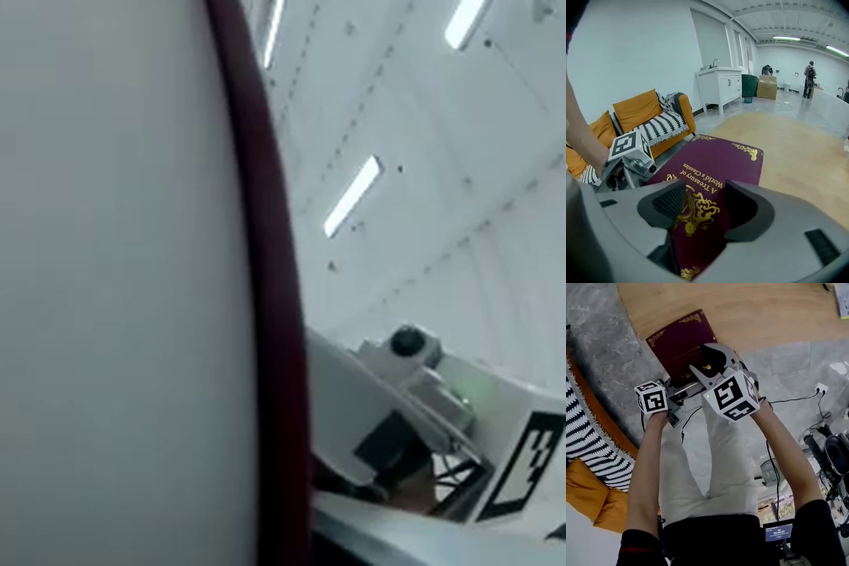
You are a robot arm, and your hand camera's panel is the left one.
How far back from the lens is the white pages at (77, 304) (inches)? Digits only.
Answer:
2.3
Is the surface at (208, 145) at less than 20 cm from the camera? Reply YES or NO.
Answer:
YES
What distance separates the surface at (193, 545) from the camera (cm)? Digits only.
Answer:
5.7
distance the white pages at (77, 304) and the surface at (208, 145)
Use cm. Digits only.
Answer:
4.5
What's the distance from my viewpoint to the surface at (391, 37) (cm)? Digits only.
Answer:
342.2
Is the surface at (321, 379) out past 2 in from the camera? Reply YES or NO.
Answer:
YES
